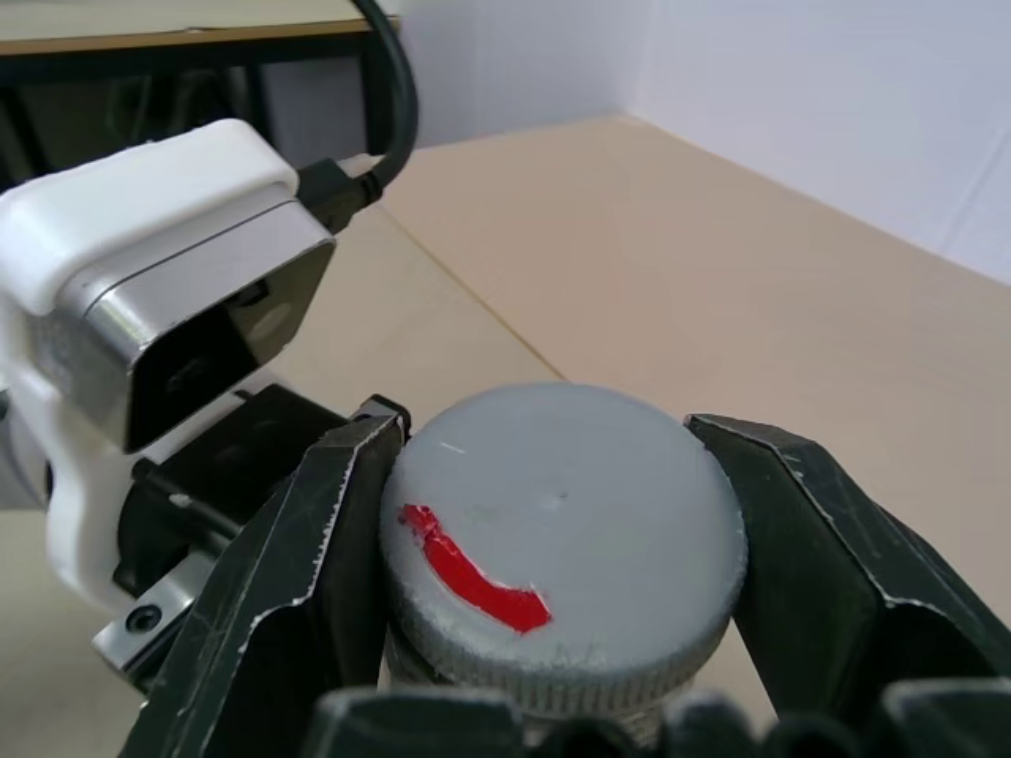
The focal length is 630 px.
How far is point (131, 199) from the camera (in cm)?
9.2
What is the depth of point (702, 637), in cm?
7.0
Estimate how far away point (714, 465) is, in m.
0.088
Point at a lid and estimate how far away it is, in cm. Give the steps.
Position in the image: (563, 553)
Edges: (385, 493), (732, 609)
Size in the image = √((732 − 385)² + (609 − 493)²) = 366 px
True size ≈ 4.5 cm
Distance from the camera = focal length × true size / size in the image = 630 × 4.5 / 366 = 7.7 cm
